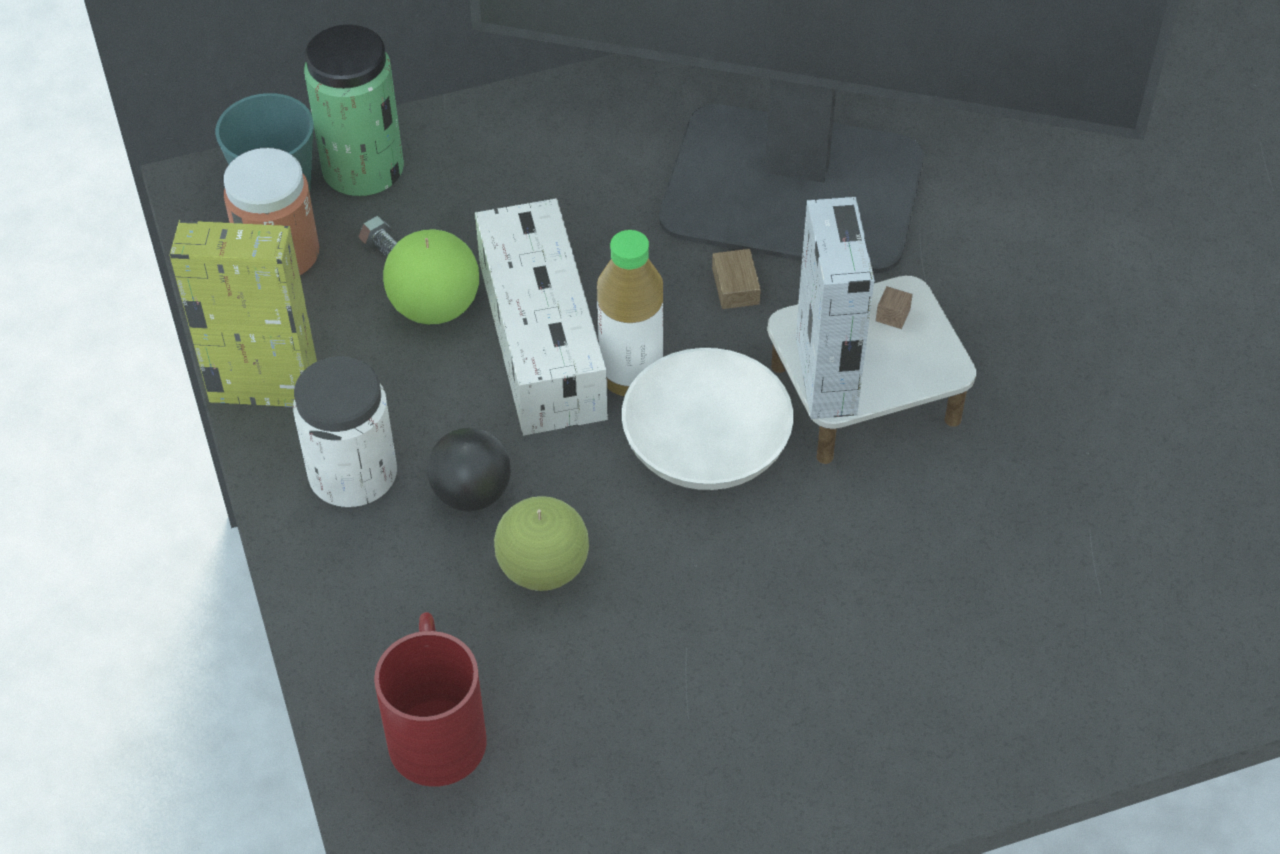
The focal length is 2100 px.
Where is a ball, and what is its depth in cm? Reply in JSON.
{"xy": [468, 469], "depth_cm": 164.7}
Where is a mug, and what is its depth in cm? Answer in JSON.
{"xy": [428, 689], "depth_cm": 157.1}
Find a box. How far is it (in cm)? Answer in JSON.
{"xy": [244, 309], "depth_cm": 166.4}
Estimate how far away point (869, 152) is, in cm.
192.5
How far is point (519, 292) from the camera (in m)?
1.75
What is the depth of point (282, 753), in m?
2.50
